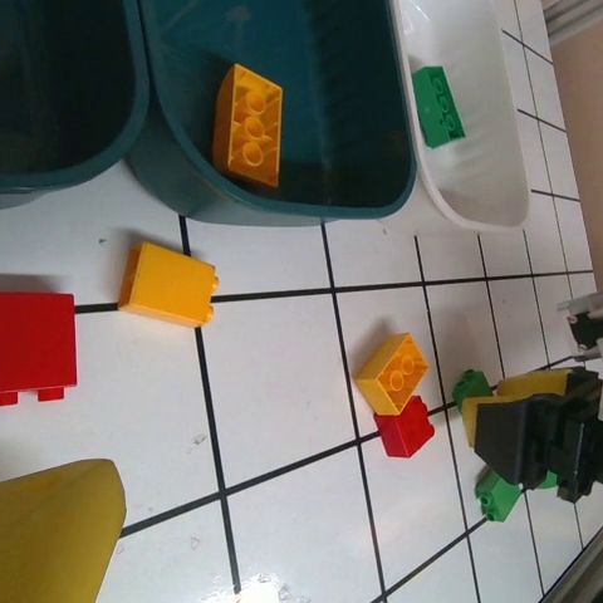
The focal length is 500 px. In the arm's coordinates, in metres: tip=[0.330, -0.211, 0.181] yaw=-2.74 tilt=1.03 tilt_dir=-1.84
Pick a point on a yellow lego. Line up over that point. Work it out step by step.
Yellow lego: at (167, 285)
Spot straight below the gripper: (73, 461)
Offset right in the picture: about 0.025 m
Offset up in the picture: about 0.079 m
Picture right, in the arm's axes = (cos(yaw), sin(yaw)) = (cos(-2.74), sin(-2.74)) = (-0.920, -0.391)
Picture up, in the arm's axes = (-sin(yaw), cos(yaw)) = (0.391, -0.920)
Move = offset right * picture right + offset up * picture up = 0.025 * (-0.920, -0.391) + 0.079 * (0.391, -0.920) = (0.008, -0.082) m
Goal = tip + move = (0.330, -0.211) + (0.008, -0.082) = (0.338, -0.293) m
Length of the move = sqrt(0.008^2 + (-0.082)^2) = 0.082 m
Lined up already (within 0.02 m)? 0.082 >= 0.02, so no
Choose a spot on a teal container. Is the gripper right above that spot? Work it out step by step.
Teal container: at (53, 69)
Spot straight below the gripper: (73, 461)
Offset right in the picture: about -0.037 m
Offset up in the picture: about 0.167 m
Picture right, in the arm's axes = (cos(yaw), sin(yaw)) = (cos(-2.74), sin(-2.74)) = (-0.920, -0.391)
Picture up, in the arm's axes = (-sin(yaw), cos(yaw)) = (0.391, -0.920)
Move = offset right * picture right + offset up * picture up = -0.037 * (-0.920, -0.391) + 0.167 * (0.391, -0.920) = (0.099, -0.139) m
Goal = tip + move = (0.330, -0.211) + (0.099, -0.139) = (0.429, -0.350) m
Length of the move = sqrt(0.099^2 + (-0.139)^2) = 0.171 m
Lined up (within 0.02 m)? 0.171 >= 0.02, so no
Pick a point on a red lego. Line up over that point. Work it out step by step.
Red lego: at (28, 346)
Spot straight below the gripper: (73, 461)
Offset right in the picture: about -0.027 m
Offset up in the picture: about 0.043 m
Picture right, in the arm's axes = (cos(yaw), sin(yaw)) = (cos(-2.74), sin(-2.74)) = (-0.920, -0.391)
Picture up, in the arm's axes = (-sin(yaw), cos(yaw)) = (0.391, -0.920)
Move = offset right * picture right + offset up * picture up = -0.027 * (-0.920, -0.391) + 0.043 * (0.391, -0.920) = (0.042, -0.029) m
Goal = tip + move = (0.330, -0.211) + (0.042, -0.029) = (0.372, -0.240) m
Length of the move = sqrt(0.042^2 + (-0.029)^2) = 0.051 m
Lined up already (within 0.02 m)? 0.051 >= 0.02, so no
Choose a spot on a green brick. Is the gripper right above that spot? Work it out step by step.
Green brick: at (441, 124)
Spot straight below the gripper: (73, 461)
Offset right in the picture: about 0.234 m
Offset up in the picture: about 0.266 m
Picture right, in the arm's axes = (cos(yaw), sin(yaw)) = (cos(-2.74), sin(-2.74)) = (-0.920, -0.391)
Picture up, in the arm's axes = (-sin(yaw), cos(yaw)) = (0.391, -0.920)
Move = offset right * picture right + offset up * picture up = 0.234 * (-0.920, -0.391) + 0.266 * (0.391, -0.920) = (-0.111, -0.336) m
Goal = tip + move = (0.330, -0.211) + (-0.111, -0.336) = (0.219, -0.547) m
Length of the move = sqrt((-0.111)^2 + (-0.336)^2) = 0.354 m
Lined up (within 0.02 m)? 0.354 >= 0.02, so no
